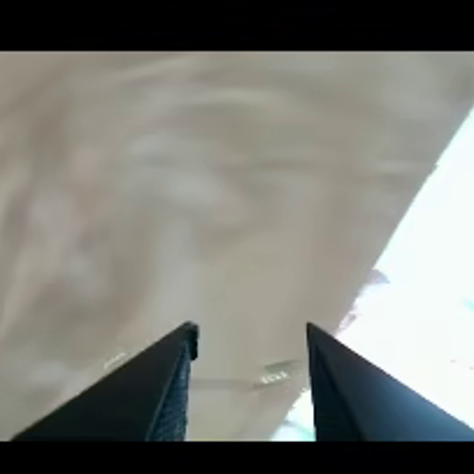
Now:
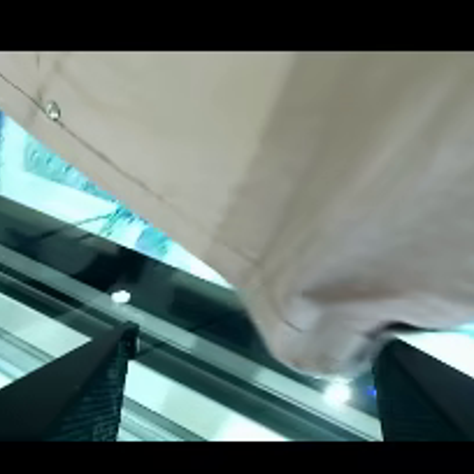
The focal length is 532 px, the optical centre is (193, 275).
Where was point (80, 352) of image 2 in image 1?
on the gripper
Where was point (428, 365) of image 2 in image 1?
on the gripper
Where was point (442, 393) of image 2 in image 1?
on the gripper
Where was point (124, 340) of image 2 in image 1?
on the gripper
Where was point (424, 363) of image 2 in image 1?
on the gripper
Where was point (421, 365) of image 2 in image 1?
on the gripper
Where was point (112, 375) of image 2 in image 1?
on the gripper
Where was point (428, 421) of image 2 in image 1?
on the gripper
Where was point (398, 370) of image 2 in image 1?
on the gripper
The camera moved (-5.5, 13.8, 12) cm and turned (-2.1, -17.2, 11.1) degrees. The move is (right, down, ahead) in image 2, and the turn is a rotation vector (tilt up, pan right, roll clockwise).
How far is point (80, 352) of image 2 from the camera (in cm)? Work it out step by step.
In image 1: it moves with the camera, so can't triangulate
Depth by eye ≈ 14.2 cm
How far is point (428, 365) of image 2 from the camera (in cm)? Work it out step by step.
In image 1: it moves with the camera, so can't triangulate
Depth by eye ≈ 13.2 cm
